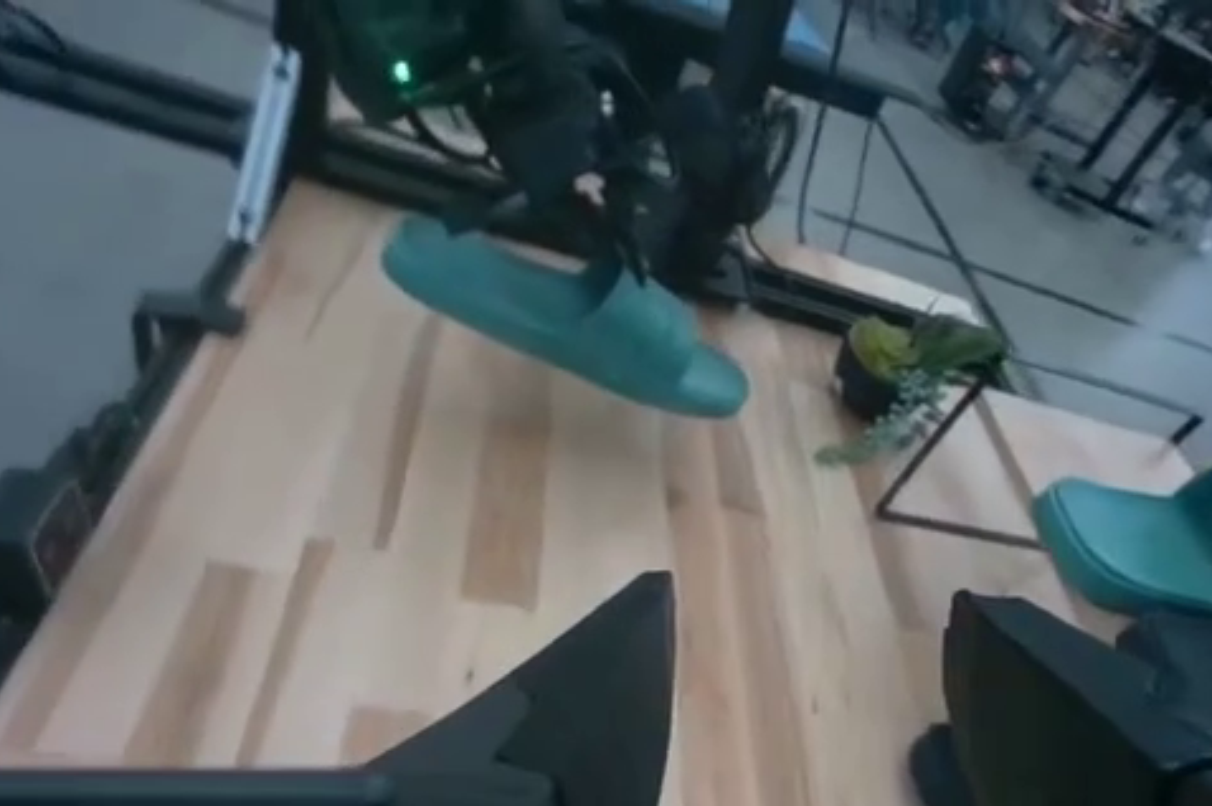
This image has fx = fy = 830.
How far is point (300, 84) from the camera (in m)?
0.644
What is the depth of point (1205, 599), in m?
0.472
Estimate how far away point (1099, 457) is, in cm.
60.2
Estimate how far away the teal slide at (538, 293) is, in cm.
54.0
